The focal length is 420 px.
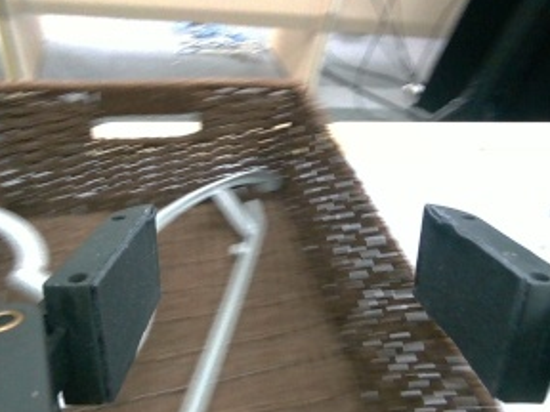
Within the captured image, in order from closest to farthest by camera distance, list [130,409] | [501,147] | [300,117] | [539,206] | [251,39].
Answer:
[130,409] → [300,117] → [539,206] → [501,147] → [251,39]

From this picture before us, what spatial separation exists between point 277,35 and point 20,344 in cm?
229.1

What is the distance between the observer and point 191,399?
261 millimetres

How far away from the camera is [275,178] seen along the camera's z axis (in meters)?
0.400

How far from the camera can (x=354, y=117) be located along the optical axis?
72.51 inches

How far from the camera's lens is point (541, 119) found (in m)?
1.388

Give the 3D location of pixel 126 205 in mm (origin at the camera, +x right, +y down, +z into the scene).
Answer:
(-136, -1, 373)

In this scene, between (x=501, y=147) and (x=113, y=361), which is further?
(x=501, y=147)

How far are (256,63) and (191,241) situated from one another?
1.949 m

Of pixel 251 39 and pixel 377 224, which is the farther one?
pixel 251 39

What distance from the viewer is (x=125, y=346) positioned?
78mm

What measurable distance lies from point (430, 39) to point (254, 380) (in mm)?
2000

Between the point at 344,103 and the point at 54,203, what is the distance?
1.701 meters

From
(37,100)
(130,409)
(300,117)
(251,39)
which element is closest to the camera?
(130,409)

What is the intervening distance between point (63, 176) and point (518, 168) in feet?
1.838

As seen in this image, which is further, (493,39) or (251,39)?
(251,39)

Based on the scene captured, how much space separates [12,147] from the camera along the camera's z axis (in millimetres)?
308

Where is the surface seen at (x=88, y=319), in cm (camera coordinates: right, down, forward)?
(-3.1, 1.9, 6.7)

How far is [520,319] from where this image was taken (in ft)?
0.235

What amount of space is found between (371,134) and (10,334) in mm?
585

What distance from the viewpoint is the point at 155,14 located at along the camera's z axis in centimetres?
156.7

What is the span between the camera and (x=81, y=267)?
0.233ft

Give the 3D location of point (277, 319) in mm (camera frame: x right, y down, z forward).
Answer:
(2, 88, 321)
